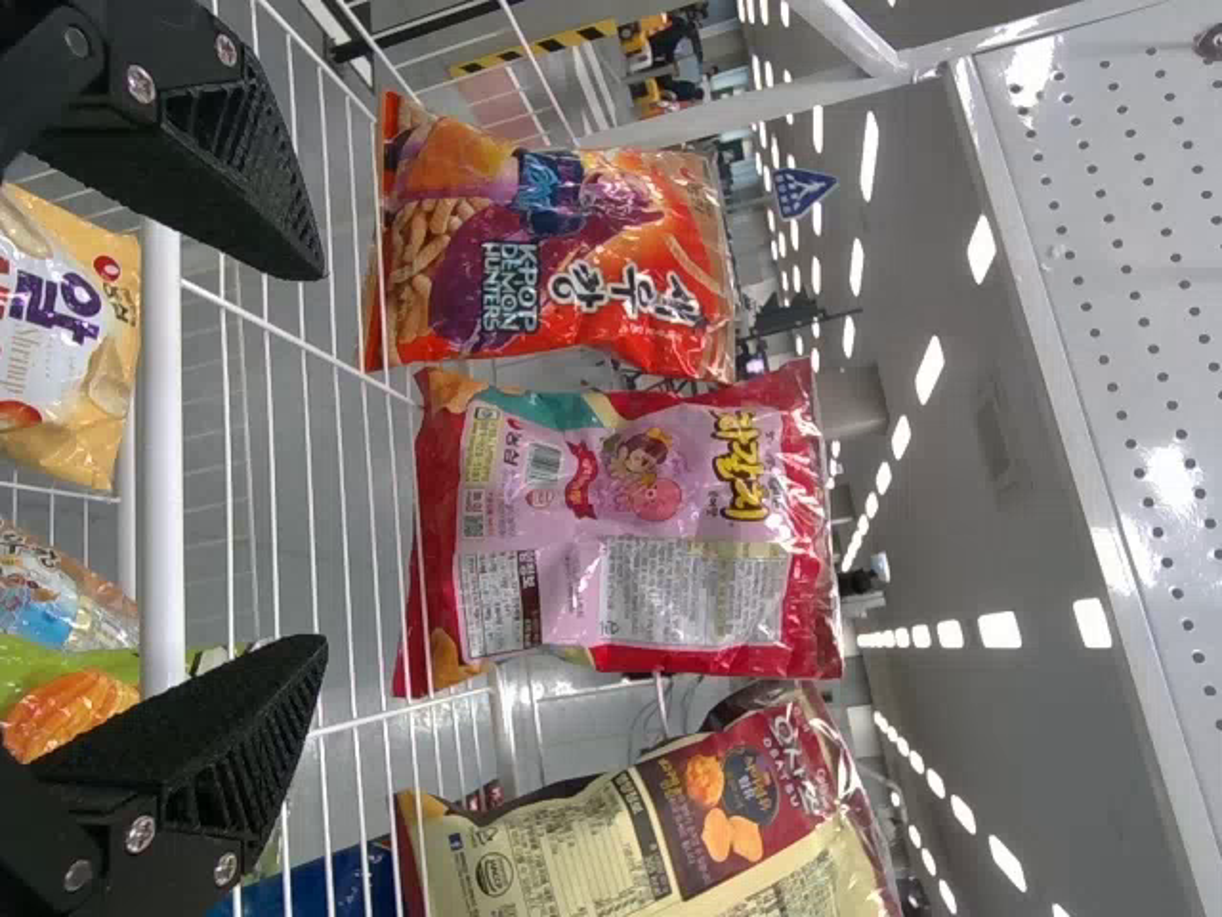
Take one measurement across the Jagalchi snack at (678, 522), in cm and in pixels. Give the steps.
Real span ≈ 21.9 cm
Edge pixels: (419, 532), (825, 517)
Apparent span = √((825 - 419)² + (532 - 517)²) = 406 px
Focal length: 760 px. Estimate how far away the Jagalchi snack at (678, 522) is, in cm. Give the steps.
Depth = focal length × real span / apparent span = 760 × 21.9 / 406 = 41.0 cm
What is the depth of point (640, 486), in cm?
38.8
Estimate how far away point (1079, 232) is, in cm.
42.8
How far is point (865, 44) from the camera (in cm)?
44.7
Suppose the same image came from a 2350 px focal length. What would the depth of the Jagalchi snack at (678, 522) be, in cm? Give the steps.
Depth = focal length × real span / apparent span = 2350 × 21.9 / 406 = 126.8 cm
